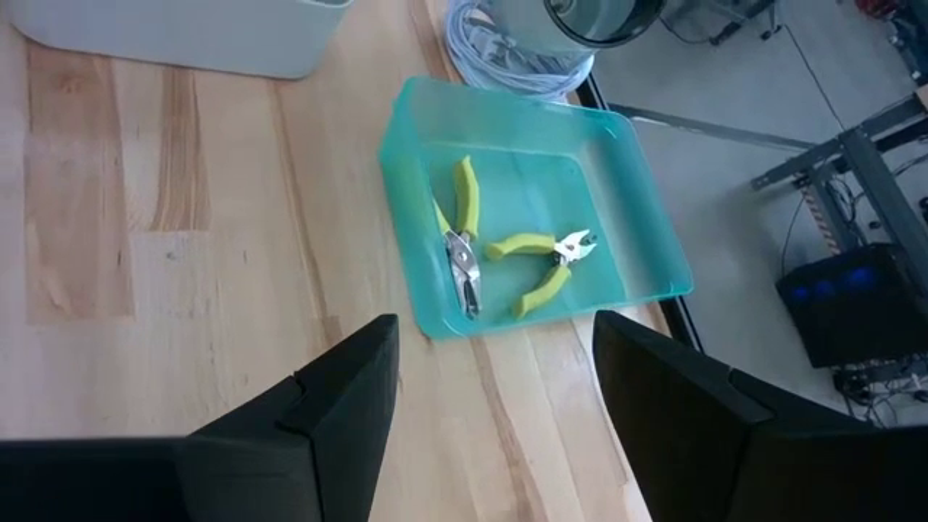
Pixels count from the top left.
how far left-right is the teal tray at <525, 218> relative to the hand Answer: 48 mm right.
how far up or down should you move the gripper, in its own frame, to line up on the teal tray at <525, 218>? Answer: 63 mm down.
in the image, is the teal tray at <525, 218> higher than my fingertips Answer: Yes.
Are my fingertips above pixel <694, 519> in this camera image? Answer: Yes.
